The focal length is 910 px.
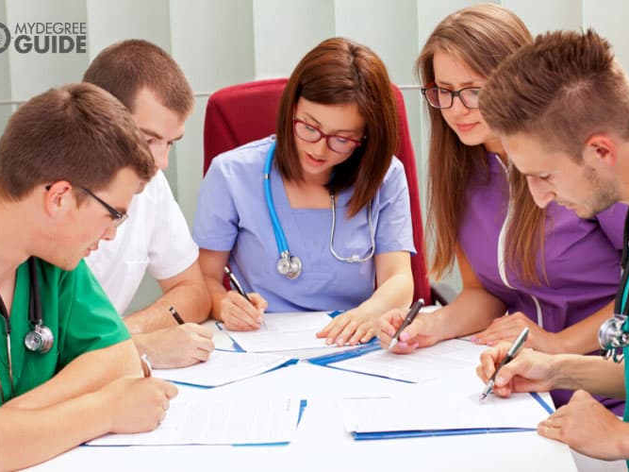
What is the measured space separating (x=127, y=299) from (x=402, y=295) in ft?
2.16

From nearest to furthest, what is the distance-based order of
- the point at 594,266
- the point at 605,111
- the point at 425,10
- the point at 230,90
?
the point at 605,111
the point at 594,266
the point at 230,90
the point at 425,10

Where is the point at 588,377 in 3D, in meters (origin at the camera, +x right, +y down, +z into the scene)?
(0.47, 0.24, 1.57)

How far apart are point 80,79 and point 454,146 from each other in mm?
1732

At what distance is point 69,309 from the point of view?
1500mm

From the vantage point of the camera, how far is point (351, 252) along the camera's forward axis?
2.25m

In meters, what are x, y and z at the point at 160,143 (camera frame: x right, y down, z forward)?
(-0.34, -0.21, 2.03)

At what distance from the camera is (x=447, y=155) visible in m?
2.06

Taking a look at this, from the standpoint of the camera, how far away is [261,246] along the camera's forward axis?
2.26m

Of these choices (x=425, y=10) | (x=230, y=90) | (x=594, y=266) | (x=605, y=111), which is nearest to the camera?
(x=605, y=111)

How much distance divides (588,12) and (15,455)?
278cm

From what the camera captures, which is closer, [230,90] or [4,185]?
[4,185]

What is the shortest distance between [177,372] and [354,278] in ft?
2.21

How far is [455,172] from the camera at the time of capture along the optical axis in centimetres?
206

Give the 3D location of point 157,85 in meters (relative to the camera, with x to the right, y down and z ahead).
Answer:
(-0.35, -0.33, 2.01)

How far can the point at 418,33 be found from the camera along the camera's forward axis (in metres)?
3.34

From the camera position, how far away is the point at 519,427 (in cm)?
137

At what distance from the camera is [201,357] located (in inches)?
68.8

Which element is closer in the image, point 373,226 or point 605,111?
point 605,111

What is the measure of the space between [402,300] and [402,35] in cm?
151

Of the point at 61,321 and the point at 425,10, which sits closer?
the point at 61,321

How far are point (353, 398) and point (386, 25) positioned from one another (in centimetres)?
212

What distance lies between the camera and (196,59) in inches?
131
